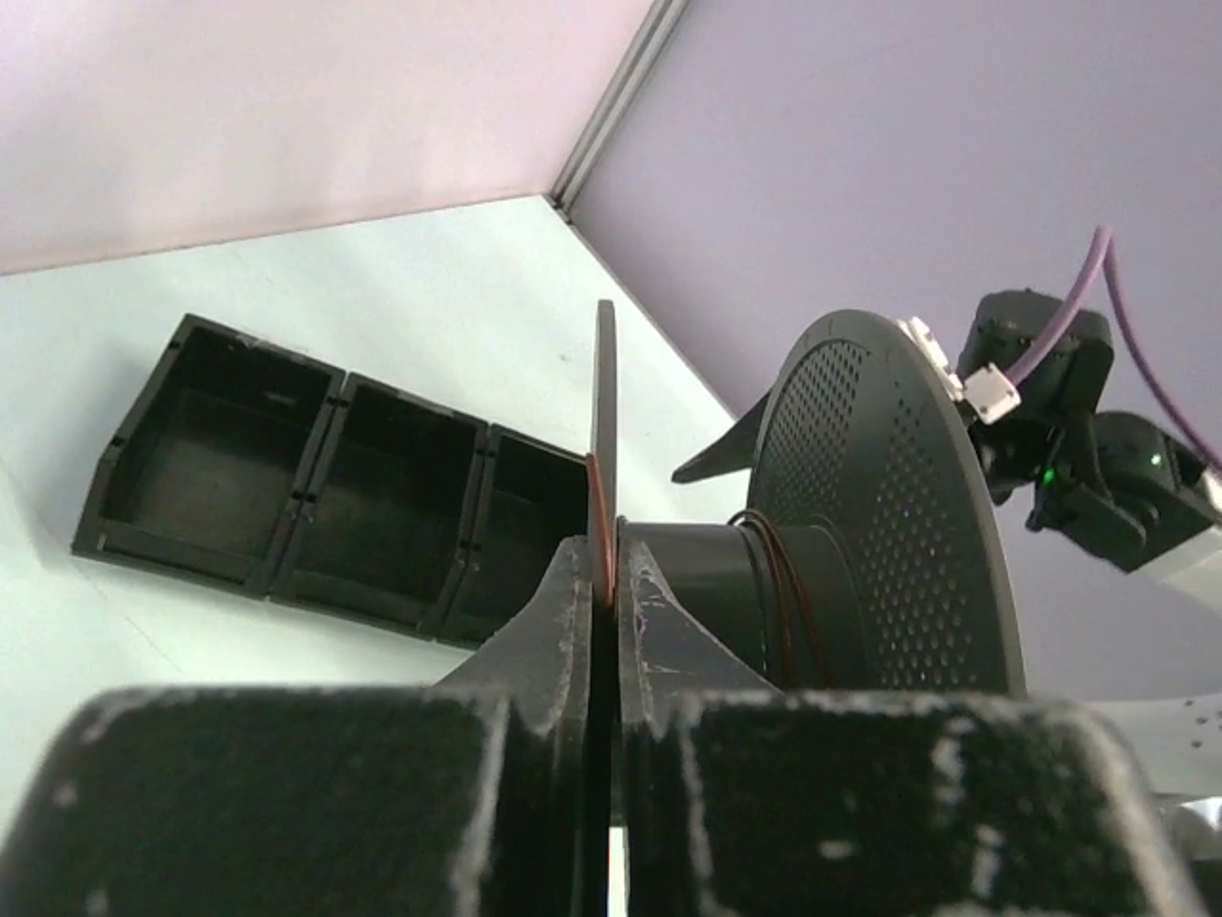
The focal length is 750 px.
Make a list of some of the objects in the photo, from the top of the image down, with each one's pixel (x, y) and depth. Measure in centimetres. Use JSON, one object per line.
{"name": "black plastic bin", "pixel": [205, 478], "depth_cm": 56.6}
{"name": "black plastic bin", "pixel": [533, 495], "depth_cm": 69.9}
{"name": "black plastic bin", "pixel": [380, 533], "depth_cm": 61.4}

